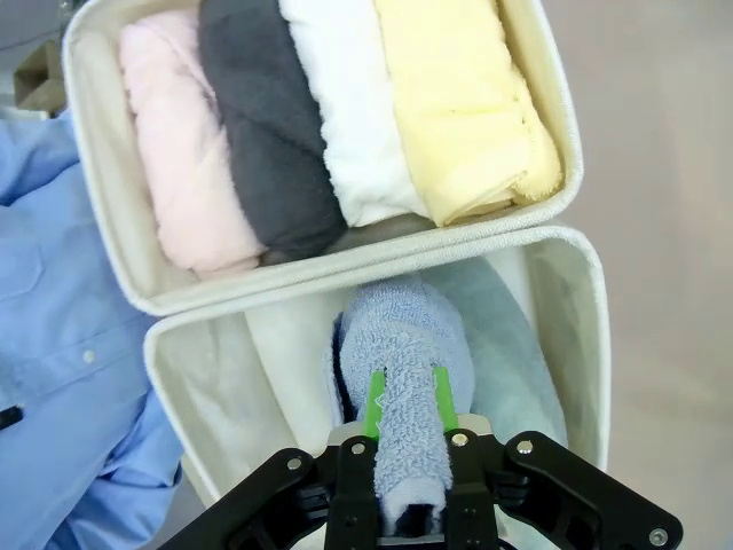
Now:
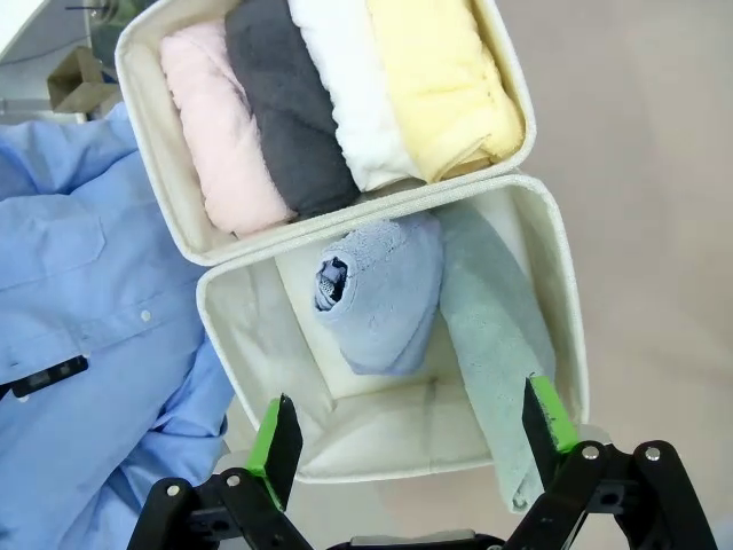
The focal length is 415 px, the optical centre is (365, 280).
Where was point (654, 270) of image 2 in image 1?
[662, 322]
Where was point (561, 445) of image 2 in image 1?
on the gripper
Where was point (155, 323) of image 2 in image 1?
[99, 366]
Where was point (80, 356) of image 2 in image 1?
[14, 407]
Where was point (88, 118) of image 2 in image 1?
[51, 117]
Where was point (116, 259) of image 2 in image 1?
[55, 289]
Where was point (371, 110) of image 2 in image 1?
[371, 129]
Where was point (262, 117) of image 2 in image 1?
[235, 129]
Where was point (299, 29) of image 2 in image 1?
[287, 23]
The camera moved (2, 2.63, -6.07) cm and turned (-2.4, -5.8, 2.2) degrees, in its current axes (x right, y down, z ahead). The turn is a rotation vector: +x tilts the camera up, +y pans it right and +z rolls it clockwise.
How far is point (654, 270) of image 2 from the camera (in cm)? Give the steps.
Match in image 1: (662, 322)
Lens distortion: too large to triangulate
Depth ≈ 36.2 cm
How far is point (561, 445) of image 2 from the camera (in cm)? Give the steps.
Match in image 1: it moves with the camera, so can't triangulate
Depth ≈ 9.8 cm
